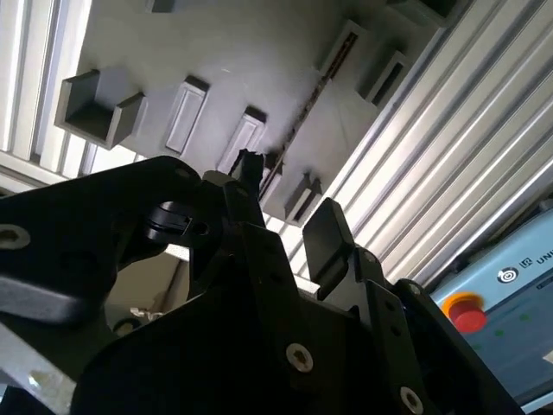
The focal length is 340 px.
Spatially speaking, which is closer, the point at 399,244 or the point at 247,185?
the point at 247,185

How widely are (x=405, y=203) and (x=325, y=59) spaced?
0.471ft

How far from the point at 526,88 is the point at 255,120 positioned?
20.1 cm

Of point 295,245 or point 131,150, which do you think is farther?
point 295,245

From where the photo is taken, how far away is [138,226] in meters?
0.09

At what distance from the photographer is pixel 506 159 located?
27.8 cm

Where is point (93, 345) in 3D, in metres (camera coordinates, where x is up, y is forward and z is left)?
(-0.025, 0.061, 0.033)

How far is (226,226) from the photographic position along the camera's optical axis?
10.2 cm

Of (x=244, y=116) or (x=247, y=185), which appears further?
(x=244, y=116)

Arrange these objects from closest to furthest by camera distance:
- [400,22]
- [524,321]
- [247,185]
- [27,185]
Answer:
[247,185] < [400,22] < [27,185] < [524,321]

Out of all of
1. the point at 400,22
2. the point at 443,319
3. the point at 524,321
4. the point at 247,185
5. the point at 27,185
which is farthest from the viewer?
the point at 524,321

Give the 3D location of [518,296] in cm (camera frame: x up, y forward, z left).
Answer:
(-8.4, 31.6, -22.7)

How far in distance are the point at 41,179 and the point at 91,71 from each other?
0.388ft

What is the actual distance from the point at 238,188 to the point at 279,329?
6.0cm

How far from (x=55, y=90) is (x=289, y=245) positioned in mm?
230

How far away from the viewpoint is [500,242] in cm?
29.2

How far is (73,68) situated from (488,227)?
1.210 feet

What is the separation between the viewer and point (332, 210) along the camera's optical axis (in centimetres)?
14.0

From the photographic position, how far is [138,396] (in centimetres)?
5.3

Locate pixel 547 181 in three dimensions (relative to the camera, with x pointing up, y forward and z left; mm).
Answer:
(21, 287, -230)

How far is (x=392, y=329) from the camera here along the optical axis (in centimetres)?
8.3

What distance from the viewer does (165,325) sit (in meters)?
0.07

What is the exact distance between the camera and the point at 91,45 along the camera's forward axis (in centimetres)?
23.5
